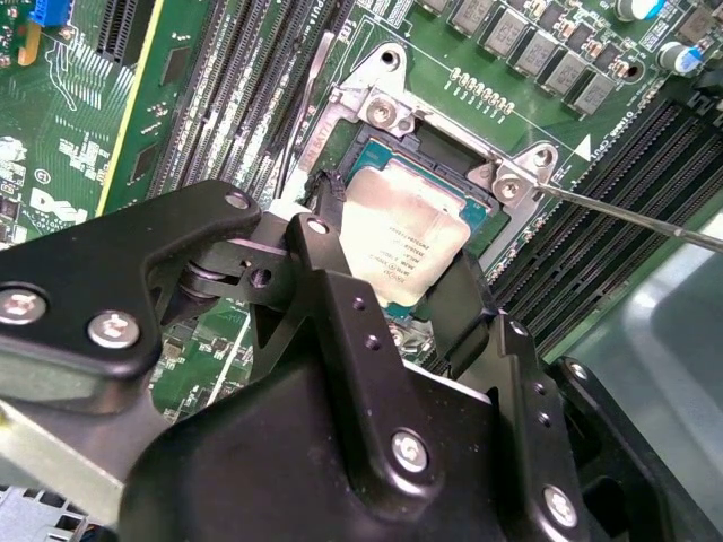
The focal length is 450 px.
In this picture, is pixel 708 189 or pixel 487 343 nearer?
pixel 487 343

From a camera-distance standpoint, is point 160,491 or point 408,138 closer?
point 160,491

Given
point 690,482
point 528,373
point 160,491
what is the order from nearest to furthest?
point 160,491, point 528,373, point 690,482

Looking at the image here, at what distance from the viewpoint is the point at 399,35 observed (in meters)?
0.12

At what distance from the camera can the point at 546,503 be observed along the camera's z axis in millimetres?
70

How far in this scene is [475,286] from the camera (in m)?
0.14

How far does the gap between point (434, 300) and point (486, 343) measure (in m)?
0.04

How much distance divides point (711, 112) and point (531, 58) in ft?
0.17

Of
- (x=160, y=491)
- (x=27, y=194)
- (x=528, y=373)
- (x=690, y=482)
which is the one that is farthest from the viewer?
(x=27, y=194)

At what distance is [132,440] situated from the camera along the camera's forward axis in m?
0.06

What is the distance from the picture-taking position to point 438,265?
0.496 feet

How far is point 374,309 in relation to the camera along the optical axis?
0.292 feet

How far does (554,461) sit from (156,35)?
11.8cm

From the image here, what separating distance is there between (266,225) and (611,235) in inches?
4.58

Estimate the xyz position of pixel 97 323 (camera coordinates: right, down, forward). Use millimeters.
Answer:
(-38, 8, 64)

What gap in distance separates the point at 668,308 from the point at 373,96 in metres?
0.12

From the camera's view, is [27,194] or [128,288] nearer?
[128,288]

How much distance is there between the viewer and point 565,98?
129mm

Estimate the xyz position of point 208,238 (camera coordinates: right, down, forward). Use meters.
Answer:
(-0.033, -0.006, 0.096)

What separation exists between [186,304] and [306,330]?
36 millimetres

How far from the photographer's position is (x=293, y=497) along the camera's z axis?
58 mm

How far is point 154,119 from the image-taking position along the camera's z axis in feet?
0.39

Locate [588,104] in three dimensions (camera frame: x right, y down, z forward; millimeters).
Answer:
(65, -46, 126)
